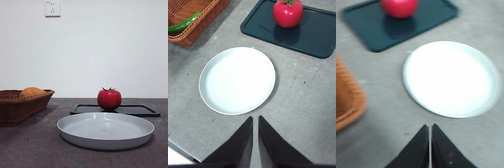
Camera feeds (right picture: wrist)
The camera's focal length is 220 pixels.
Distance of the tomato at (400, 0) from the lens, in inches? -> 19.9 in
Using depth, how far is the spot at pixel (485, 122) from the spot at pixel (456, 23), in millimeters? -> 271 mm
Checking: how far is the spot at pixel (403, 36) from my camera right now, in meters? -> 0.514 m
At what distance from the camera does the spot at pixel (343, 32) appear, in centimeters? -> 51.2 cm
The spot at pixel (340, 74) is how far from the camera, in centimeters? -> 36.7 cm
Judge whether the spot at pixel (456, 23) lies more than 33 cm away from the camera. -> yep
